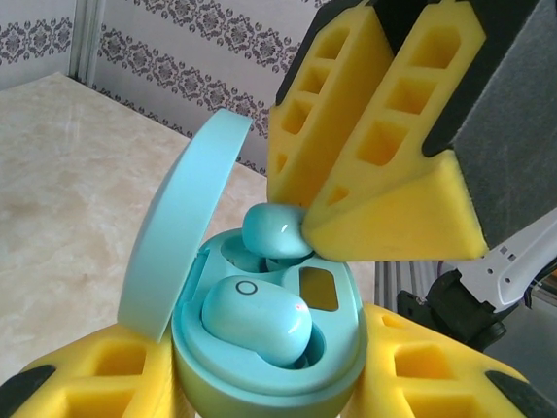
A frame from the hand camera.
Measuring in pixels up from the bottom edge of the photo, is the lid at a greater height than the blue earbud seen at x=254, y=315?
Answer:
Yes
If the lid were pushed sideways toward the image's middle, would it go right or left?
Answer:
Right
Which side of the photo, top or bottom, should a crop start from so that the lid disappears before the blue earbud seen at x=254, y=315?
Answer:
Top
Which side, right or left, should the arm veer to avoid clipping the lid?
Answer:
Right
